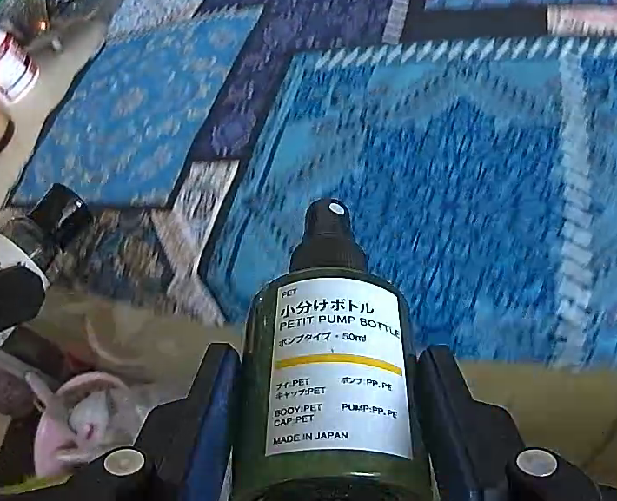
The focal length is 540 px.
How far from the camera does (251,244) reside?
0.28 m

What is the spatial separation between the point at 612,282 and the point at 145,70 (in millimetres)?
390

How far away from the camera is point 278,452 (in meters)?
0.09

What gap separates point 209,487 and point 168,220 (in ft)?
0.84

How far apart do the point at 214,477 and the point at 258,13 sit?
402 mm

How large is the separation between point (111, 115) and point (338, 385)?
378mm

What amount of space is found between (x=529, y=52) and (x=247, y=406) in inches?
10.78

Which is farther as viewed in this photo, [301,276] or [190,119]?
[190,119]

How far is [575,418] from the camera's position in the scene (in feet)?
1.39

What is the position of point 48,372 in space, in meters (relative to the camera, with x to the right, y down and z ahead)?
(-0.609, 0.290, 1.128)

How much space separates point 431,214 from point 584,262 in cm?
7.7

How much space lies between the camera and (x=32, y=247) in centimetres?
16.7

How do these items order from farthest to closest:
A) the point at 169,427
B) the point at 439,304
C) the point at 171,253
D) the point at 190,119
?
the point at 190,119 → the point at 171,253 → the point at 439,304 → the point at 169,427

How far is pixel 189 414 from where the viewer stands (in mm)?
89

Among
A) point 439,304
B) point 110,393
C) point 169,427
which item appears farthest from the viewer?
point 110,393

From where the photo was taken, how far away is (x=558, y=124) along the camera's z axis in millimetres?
251

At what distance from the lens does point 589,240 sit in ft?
0.71

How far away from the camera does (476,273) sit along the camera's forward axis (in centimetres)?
22.9

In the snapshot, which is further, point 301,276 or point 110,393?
point 110,393

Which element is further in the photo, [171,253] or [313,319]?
[171,253]

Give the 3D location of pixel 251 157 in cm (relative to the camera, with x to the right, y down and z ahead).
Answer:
(-3.5, -5.6, 32.0)

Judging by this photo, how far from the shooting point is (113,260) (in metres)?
0.32

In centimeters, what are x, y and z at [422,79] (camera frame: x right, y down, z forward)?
(6.8, -10.1, 30.2)
